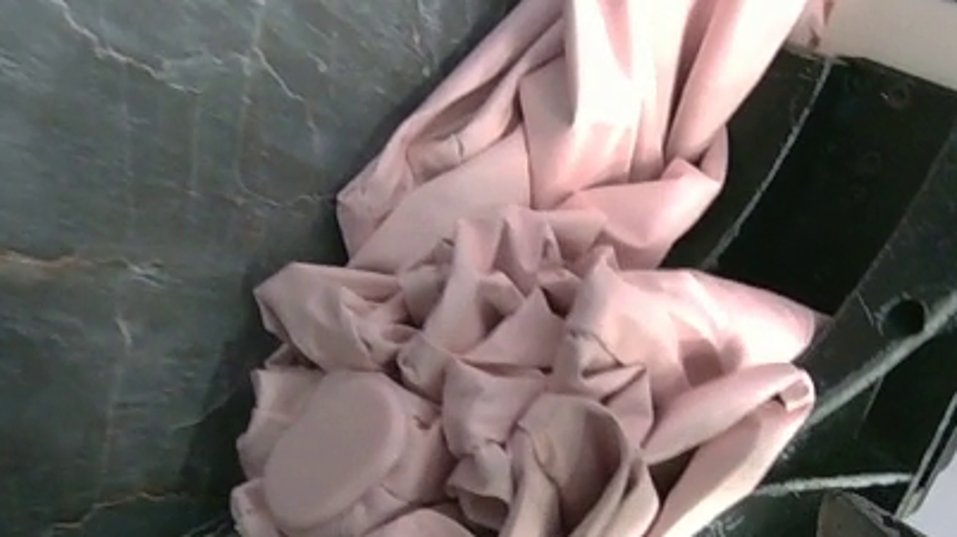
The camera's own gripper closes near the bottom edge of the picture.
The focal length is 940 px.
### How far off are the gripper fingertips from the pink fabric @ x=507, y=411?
I'd put it at 2.8cm.

